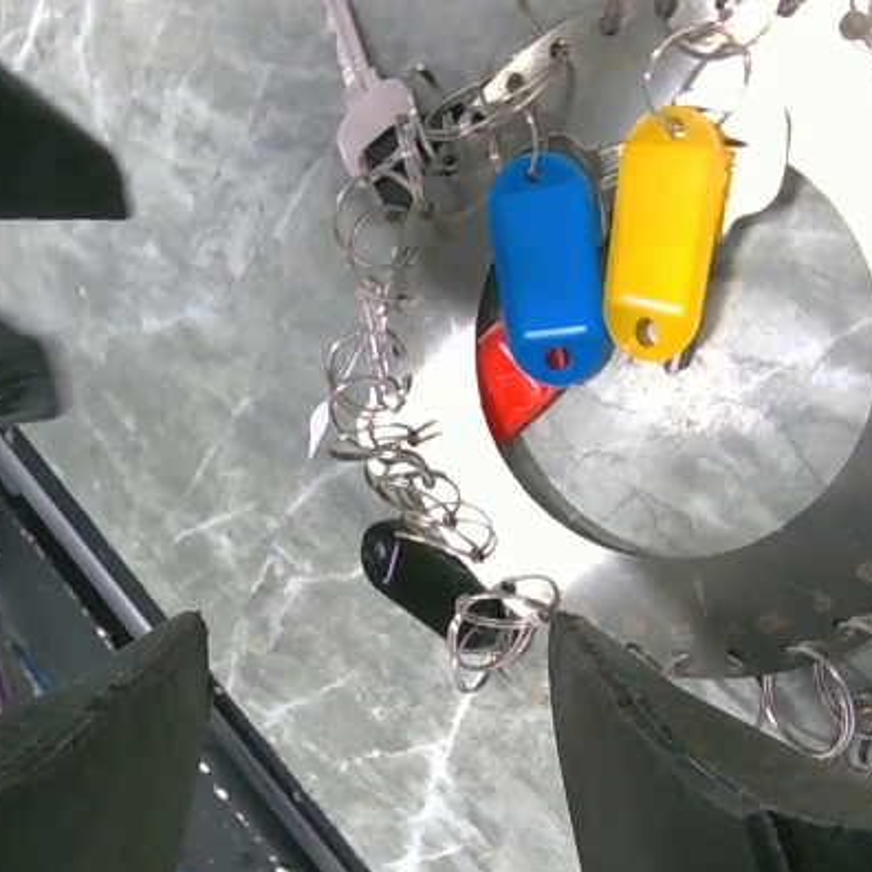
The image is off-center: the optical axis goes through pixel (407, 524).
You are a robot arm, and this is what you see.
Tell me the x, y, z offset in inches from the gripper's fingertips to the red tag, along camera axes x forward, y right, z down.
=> (2.2, 1.2, -1.9)
